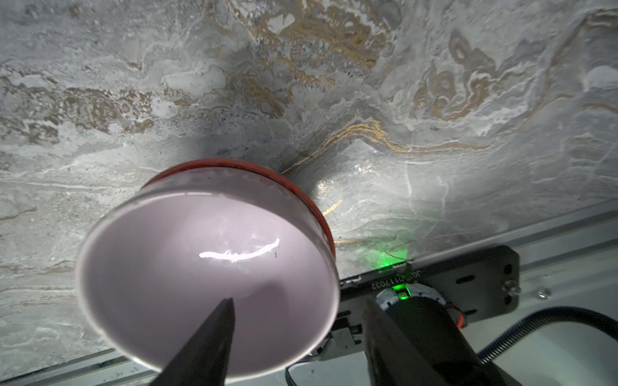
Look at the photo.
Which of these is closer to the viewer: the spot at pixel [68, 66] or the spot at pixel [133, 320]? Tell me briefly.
The spot at pixel [133, 320] is closer to the camera.
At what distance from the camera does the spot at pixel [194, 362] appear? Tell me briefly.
Somewhere near 62 mm.
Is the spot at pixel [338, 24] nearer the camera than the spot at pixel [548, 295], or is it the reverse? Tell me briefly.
I'd say the spot at pixel [338, 24].
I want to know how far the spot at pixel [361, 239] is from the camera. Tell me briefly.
Estimated at 184 mm.
